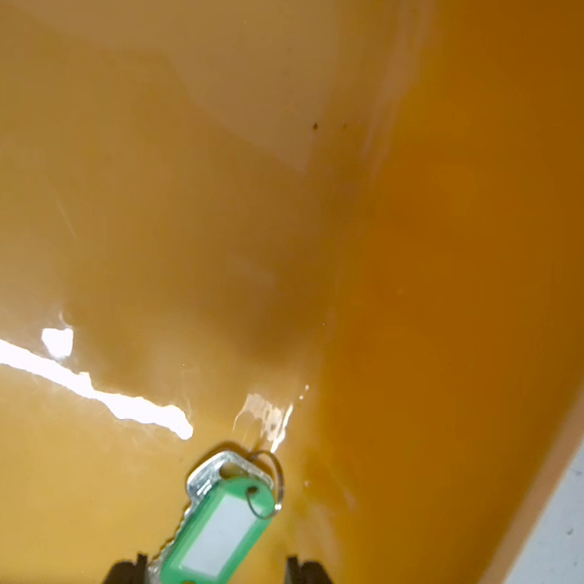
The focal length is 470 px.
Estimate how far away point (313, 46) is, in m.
0.105
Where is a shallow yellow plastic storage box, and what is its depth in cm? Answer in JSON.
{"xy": [331, 151], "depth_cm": 11.4}
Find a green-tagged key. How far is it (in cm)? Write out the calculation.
Position in the image: (232, 505)
Edge pixels: (190, 504), (252, 547)
Apparent size = √((252 - 190)² + (547 - 504)²) = 75 px
True size ≈ 2.5 cm
Distance from the camera = focal length × true size / apparent size = 470 × 2.5 / 75 = 15.7 cm
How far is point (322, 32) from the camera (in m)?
0.104
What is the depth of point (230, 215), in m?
0.117
